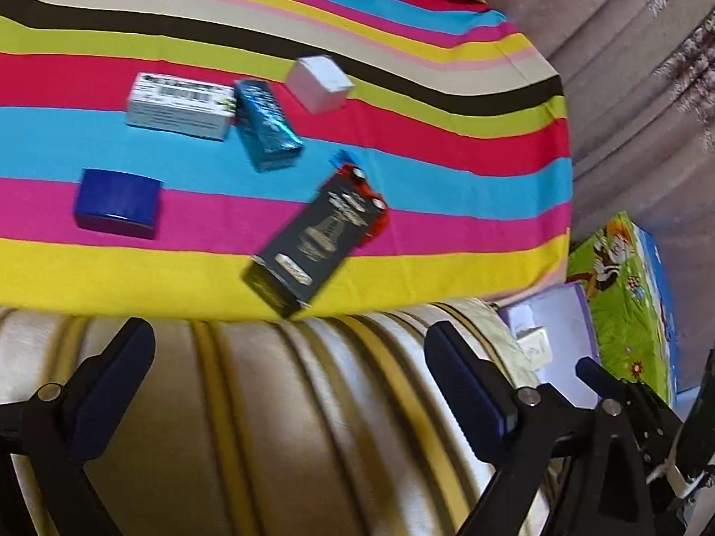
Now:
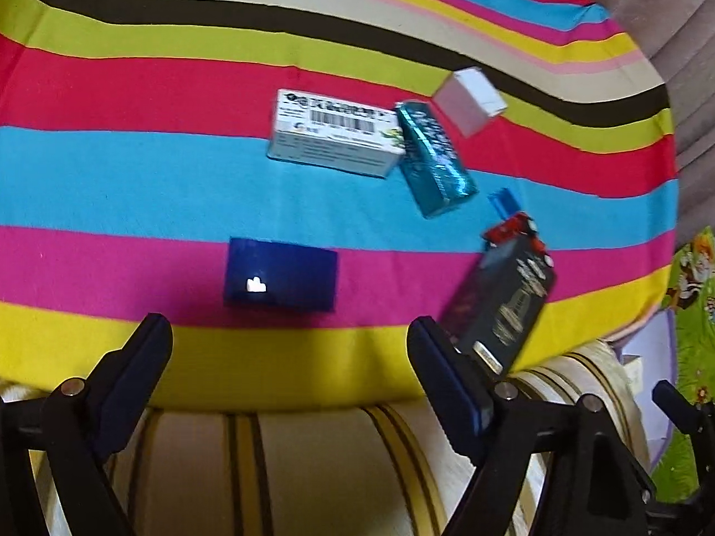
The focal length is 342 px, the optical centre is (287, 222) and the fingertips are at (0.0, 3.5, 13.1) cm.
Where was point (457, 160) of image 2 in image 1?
[285, 122]
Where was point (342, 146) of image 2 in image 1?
[180, 111]
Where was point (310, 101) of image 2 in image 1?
[162, 80]
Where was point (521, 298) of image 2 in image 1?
[332, 224]
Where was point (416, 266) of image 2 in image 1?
[245, 208]
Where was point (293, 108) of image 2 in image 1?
[146, 85]
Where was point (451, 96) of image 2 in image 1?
[299, 80]
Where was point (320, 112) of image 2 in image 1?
[167, 87]
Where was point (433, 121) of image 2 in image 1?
[267, 94]
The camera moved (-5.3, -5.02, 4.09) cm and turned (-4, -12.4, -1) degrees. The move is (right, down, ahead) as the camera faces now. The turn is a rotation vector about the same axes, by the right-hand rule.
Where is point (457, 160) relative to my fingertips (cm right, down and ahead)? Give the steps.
Match in image 1: (285, 122)
Lens distortion: too large to triangulate
Estimated depth ≈ 18.6 cm
Right of the camera ≈ 10.3 cm
Down from the camera ≈ -3.7 cm
Offset = (right, down, depth) − fingertips = (10.3, -3.7, 18.6) − (0.0, 3.5, 13.1) = (10.3, -7.2, 5.5) cm
Is that point where the fingertips would close? no
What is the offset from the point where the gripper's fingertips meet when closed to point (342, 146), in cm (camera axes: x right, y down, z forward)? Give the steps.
Match in image 1: (180, 111)
Lens distortion: too large to triangulate
Estimated depth ≈ 17.6 cm
Right of the camera = (x − centre x) × depth ÷ focal length = (342 − 287) × 17.6 ÷ 342 = 2.8 cm
Down from the camera = (y − centre y) × depth ÷ focal length = (146 − 222) × 17.6 ÷ 342 = -3.9 cm
Offset = (right, down, depth) − fingertips = (2.8, -3.9, 17.6) − (0.0, 3.5, 13.1) = (2.8, -7.4, 4.5) cm
Is that point where the fingertips would close? no
